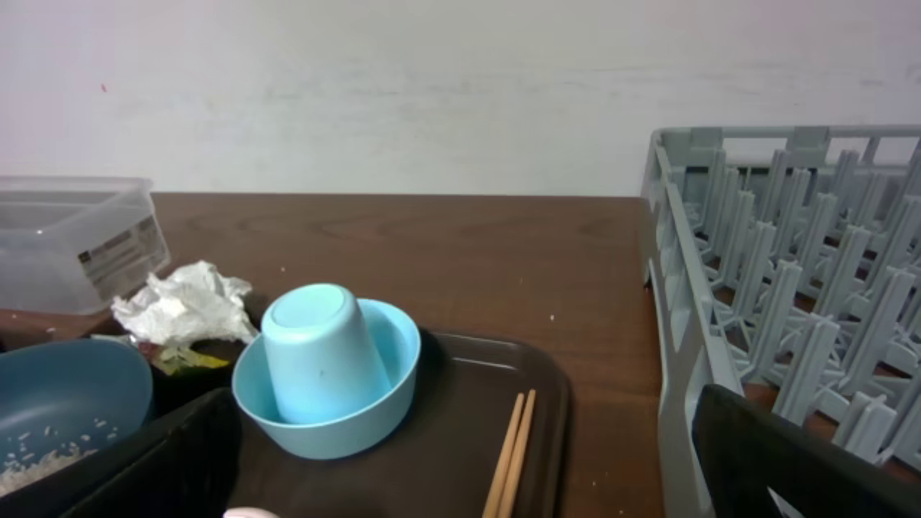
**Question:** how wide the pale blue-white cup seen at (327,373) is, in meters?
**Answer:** Around 0.060 meters

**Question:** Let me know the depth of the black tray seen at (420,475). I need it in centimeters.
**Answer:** Around 27.4 centimeters

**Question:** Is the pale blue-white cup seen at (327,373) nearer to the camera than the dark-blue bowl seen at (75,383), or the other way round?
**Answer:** The pale blue-white cup

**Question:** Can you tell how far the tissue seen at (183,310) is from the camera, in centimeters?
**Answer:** Around 38.9 centimeters

